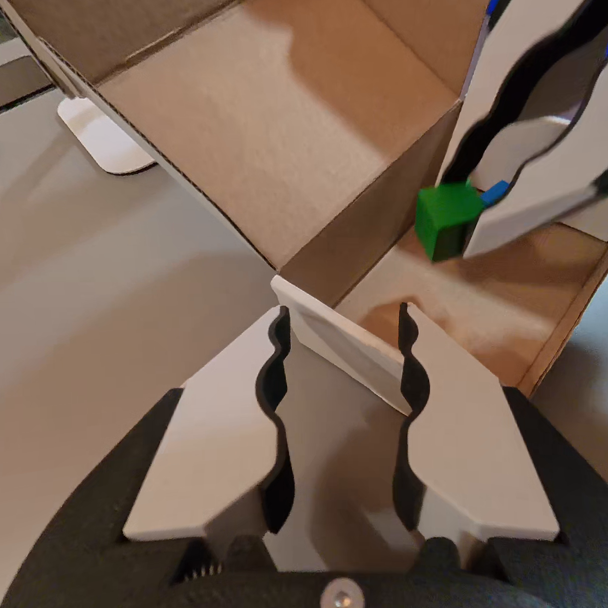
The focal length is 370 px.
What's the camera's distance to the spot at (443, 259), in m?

0.176 meters

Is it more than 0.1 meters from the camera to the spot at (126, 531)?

no

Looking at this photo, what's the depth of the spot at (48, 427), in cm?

20.6 centimeters

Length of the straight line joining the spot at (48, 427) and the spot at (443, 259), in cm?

22.0 centimeters

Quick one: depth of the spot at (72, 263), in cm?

28.0 centimeters

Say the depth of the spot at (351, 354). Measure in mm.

152 millimeters

